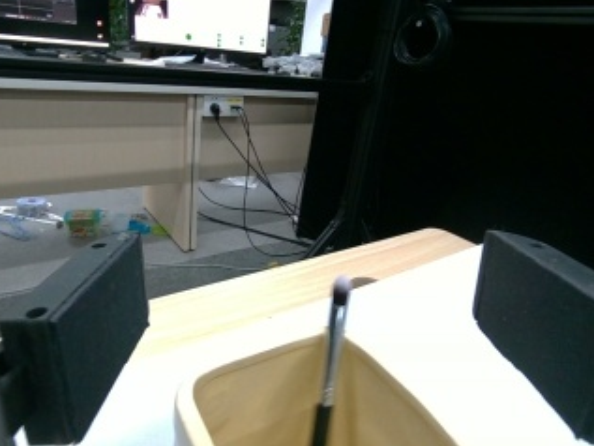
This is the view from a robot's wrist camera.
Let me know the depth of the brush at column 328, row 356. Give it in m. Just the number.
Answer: 0.175
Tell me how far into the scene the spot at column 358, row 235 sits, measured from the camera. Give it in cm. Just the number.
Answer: 153.7
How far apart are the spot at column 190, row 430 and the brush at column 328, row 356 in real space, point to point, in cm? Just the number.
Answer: 6.8
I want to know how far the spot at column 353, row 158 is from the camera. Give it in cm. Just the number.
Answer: 143.7
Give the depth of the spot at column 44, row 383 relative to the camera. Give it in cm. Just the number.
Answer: 6.2
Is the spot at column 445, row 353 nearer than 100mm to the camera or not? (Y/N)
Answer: N
